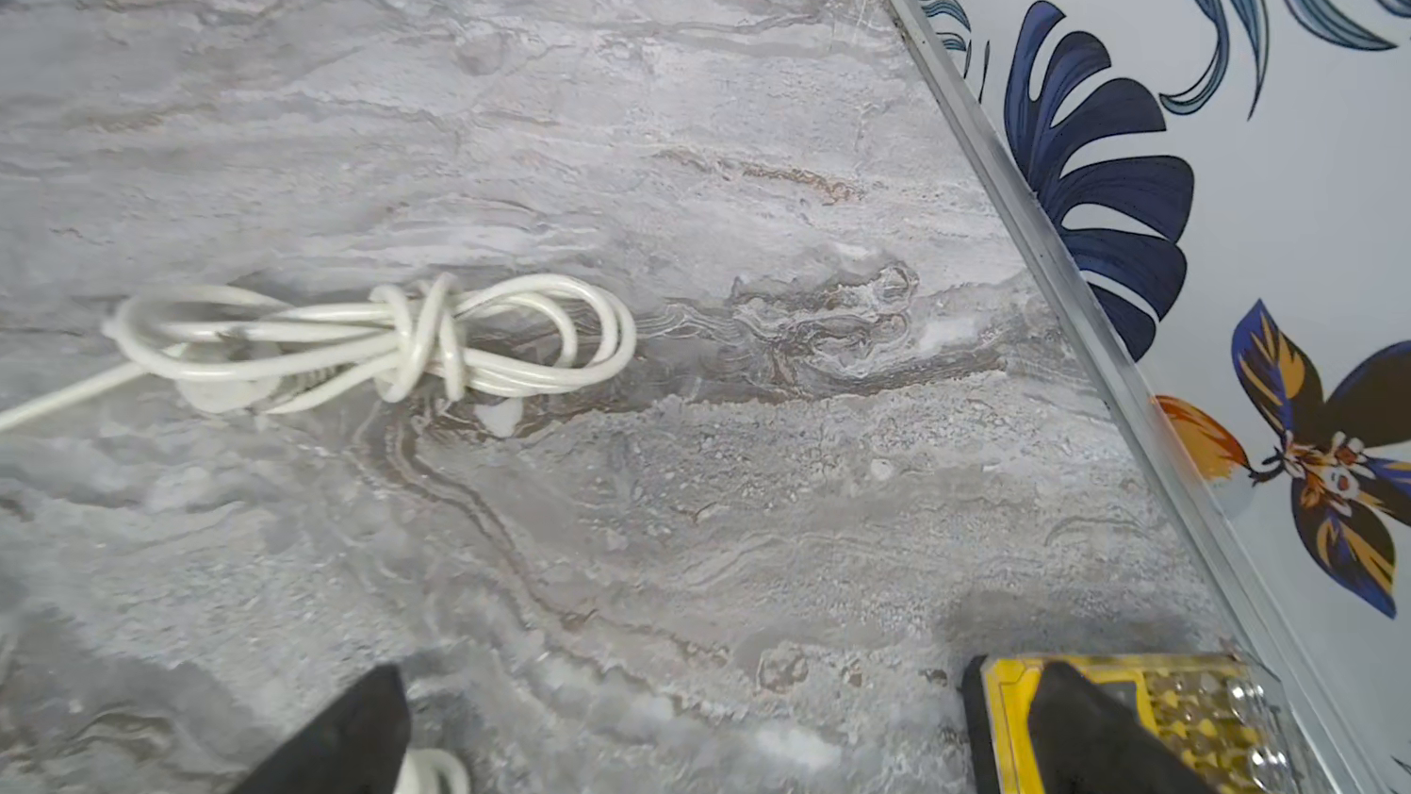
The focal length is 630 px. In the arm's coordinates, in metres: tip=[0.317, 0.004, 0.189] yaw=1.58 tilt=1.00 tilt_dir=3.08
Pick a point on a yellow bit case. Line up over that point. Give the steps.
Yellow bit case: pixel (1199, 729)
Going straight down, the gripper lands at: (684, 728)
Gap right in the image ≈ 0.187 m
Gap up in the image ≈ 0.001 m
Image right, in the arm's axes = (cos(yaw), sin(yaw)) = (cos(1.58), sin(1.58)) = (-0.009, 1.000)
Image up, in the arm's axes = (-sin(yaw), cos(yaw)) = (-1.000, -0.009)
Move = gap right × image right + gap up × image up = 0.187 × (-0.009, 1.000) + 0.001 × (-1.000, -0.009) = (-0.003, 0.187) m
Goal = tip + move = (0.317, 0.004) + (-0.003, 0.187) = (0.314, 0.191) m
Length of the move = √((-0.003)² + 0.187²) = 0.187 m
Lined up already (within 0.02 m)? 0.187 ≥ 0.02, so no
